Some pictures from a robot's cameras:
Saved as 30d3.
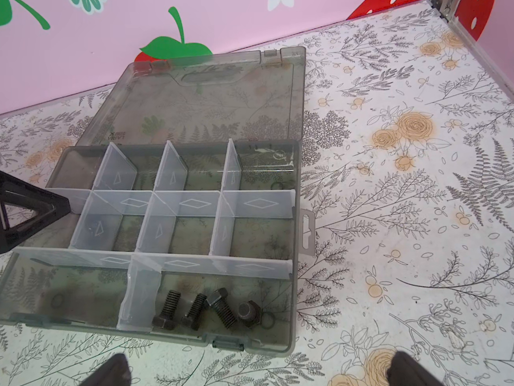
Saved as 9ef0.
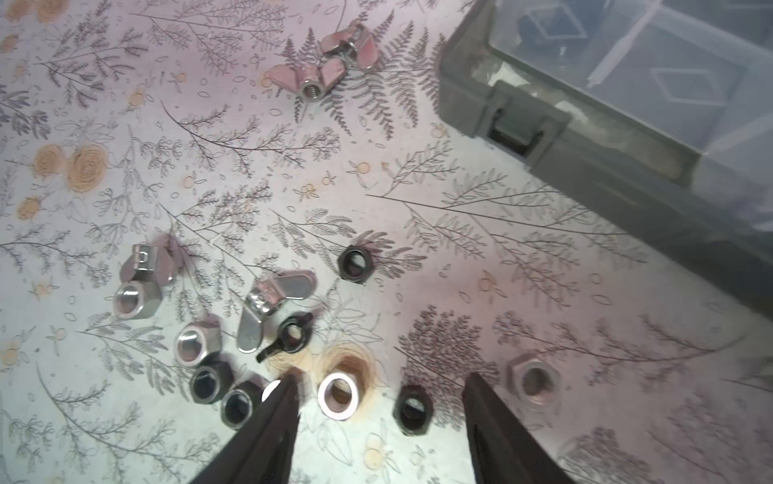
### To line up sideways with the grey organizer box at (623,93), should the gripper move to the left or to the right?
right

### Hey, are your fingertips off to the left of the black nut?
yes

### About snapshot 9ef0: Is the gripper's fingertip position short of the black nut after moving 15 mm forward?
yes

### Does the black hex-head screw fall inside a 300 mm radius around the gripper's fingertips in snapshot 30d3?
yes

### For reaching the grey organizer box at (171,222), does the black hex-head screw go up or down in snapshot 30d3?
up

